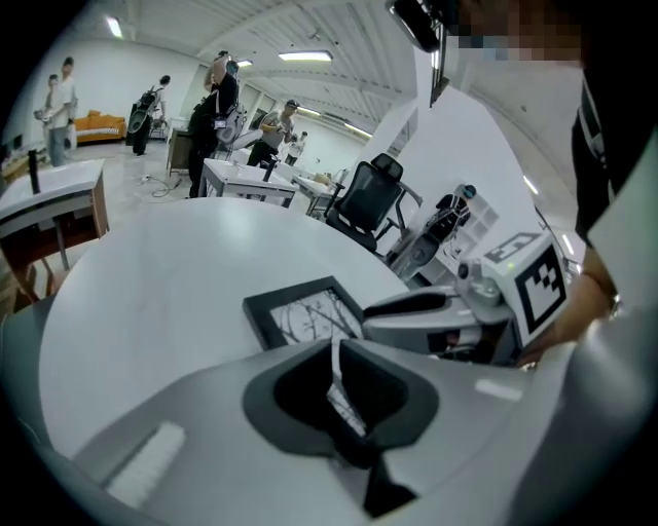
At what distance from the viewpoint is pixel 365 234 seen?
1.408m

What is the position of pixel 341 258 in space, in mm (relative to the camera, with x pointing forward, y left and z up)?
(306, -18, 9)

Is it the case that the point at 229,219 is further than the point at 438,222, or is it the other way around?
the point at 438,222

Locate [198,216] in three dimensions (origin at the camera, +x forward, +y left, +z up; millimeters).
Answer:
(177, 193, 68)

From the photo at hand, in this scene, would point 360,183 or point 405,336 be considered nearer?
point 405,336

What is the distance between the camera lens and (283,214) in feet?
1.030

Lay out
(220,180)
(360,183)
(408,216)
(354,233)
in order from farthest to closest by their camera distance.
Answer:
(408,216) > (360,183) > (354,233) > (220,180)

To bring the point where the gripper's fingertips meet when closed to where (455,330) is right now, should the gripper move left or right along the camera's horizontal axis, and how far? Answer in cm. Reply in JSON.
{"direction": "right", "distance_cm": 8.5}

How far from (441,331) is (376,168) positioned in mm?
1756

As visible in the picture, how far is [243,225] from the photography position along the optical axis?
221mm

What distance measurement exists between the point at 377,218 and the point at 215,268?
1650 mm

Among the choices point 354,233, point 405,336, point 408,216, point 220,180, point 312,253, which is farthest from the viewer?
point 408,216

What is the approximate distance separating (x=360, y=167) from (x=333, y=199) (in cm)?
52.9

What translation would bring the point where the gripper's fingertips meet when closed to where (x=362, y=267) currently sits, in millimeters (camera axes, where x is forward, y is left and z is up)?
(212, -54, 44)

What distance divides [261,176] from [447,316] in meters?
1.396

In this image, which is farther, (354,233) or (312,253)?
(354,233)

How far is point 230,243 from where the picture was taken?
0.183 metres

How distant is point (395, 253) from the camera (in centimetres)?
259.4

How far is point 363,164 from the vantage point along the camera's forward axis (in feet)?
4.732

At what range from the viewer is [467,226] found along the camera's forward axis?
87.11 inches

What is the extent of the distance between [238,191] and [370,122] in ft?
15.527

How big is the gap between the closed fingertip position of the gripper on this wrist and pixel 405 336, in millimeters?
52

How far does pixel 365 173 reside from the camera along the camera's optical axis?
1.465 metres

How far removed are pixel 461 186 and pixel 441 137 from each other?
3.423 feet

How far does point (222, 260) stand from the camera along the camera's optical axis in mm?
159

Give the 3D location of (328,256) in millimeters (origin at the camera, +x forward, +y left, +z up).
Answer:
(287, 8, 13)
